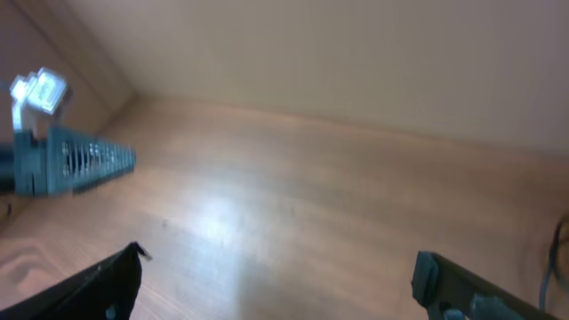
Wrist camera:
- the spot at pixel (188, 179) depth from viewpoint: 72.9 cm
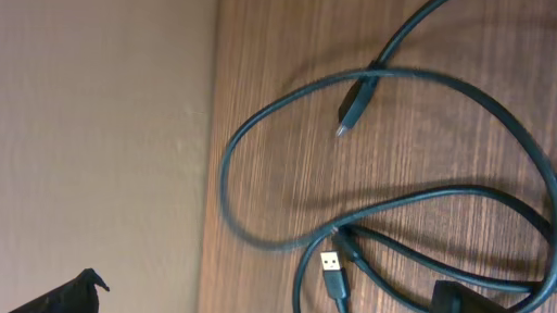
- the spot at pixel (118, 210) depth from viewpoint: 27.1 cm
